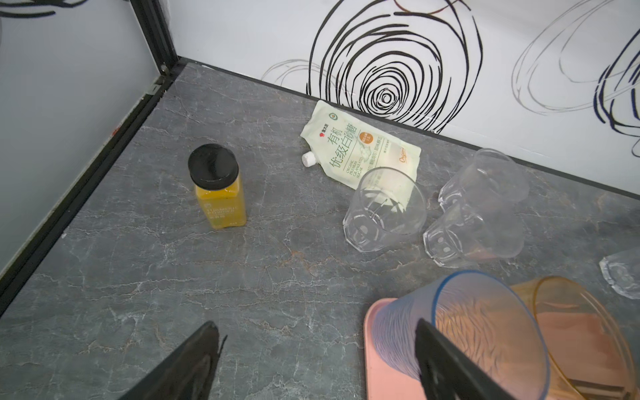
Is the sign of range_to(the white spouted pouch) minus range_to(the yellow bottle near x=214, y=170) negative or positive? Positive
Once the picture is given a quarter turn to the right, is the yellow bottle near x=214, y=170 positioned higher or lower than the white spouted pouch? Higher
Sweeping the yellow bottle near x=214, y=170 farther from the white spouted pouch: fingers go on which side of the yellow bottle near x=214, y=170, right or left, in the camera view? Right
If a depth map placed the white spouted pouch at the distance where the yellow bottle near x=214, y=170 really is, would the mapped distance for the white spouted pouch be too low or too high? Too low
